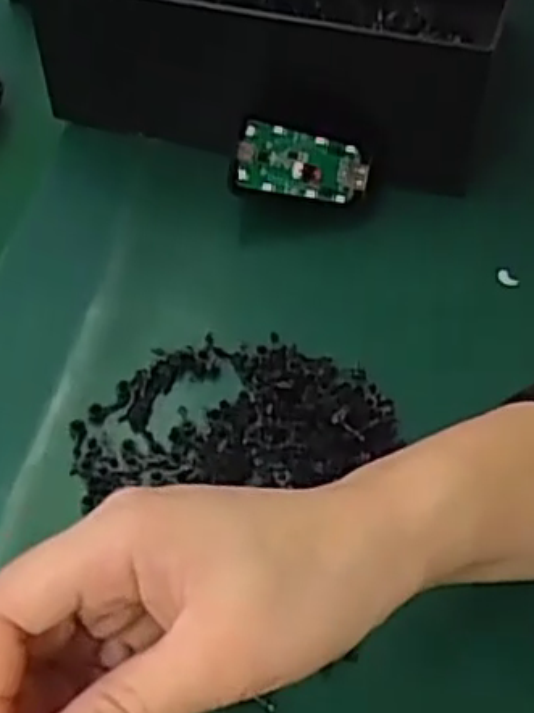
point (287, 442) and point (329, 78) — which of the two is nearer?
point (287, 442)

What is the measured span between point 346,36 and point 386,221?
91 millimetres

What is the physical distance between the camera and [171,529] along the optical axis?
0.242m

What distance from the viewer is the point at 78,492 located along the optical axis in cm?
37.6

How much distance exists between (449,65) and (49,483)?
0.919ft

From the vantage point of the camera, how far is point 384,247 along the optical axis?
0.463m

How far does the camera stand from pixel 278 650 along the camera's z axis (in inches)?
9.59

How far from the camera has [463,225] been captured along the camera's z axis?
18.68 inches

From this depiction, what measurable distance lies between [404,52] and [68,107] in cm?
19.2

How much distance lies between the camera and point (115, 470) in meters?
0.381

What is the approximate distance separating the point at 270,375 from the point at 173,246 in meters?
0.093

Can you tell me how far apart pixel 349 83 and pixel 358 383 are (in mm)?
163

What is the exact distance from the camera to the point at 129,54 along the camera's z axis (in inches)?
19.03

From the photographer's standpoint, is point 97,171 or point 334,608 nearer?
point 334,608

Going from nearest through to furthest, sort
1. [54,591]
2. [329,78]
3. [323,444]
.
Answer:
[54,591] < [323,444] < [329,78]

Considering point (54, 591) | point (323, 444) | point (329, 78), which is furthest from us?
point (329, 78)

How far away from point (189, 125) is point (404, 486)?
1.028 ft

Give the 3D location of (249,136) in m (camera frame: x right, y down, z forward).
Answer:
(-0.008, -0.105, 0.453)

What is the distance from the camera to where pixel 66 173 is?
50.1 cm

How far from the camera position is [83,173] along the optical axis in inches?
19.57

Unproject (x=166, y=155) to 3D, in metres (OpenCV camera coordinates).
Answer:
(-0.052, -0.104, 0.494)

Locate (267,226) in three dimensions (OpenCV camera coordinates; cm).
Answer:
(0.0, -6.3, 46.1)
